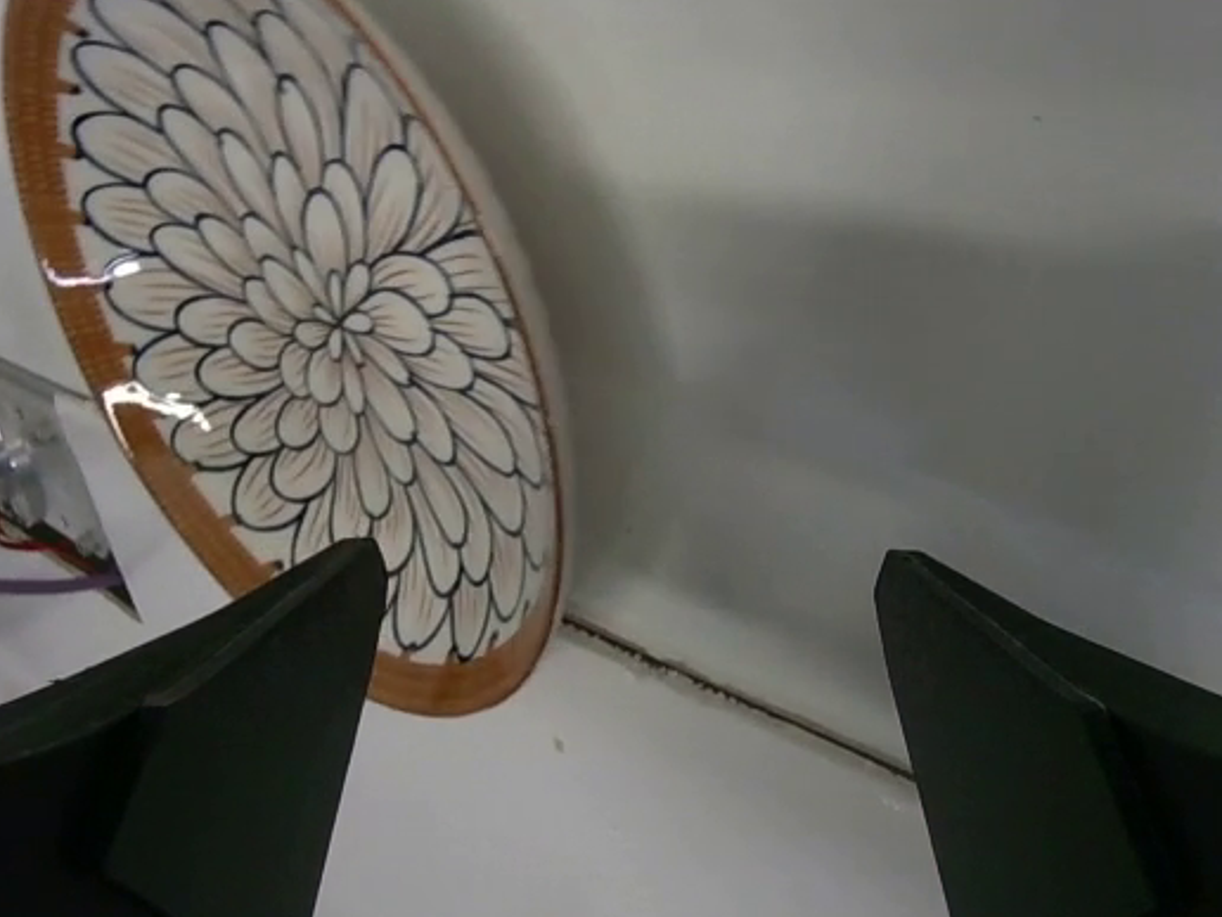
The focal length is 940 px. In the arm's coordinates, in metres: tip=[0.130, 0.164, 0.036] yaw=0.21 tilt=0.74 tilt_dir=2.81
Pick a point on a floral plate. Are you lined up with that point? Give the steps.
Floral plate: pixel (280, 259)
Spot straight below the gripper: (775, 450)
Gap right in the picture ~ -0.147 m
Gap up in the picture ~ 0.011 m
Picture right, in the arm's axes = (cos(yaw), sin(yaw)) = (cos(0.21), sin(0.21)) = (0.978, 0.208)
Picture up, in the arm's axes = (-sin(yaw), cos(yaw)) = (-0.208, 0.978)
Move = gap right * picture right + gap up * picture up = -0.147 * (0.978, 0.208) + 0.011 * (-0.208, 0.978) = (-0.146, -0.020) m
Goal = tip + move = (0.130, 0.164) + (-0.146, -0.020) = (-0.016, 0.144) m
Length of the move = sqrt((-0.146)**2 + (-0.020)**2) = 0.147 m
Lined up (within 0.02 m)? 0.147 >= 0.02, so no
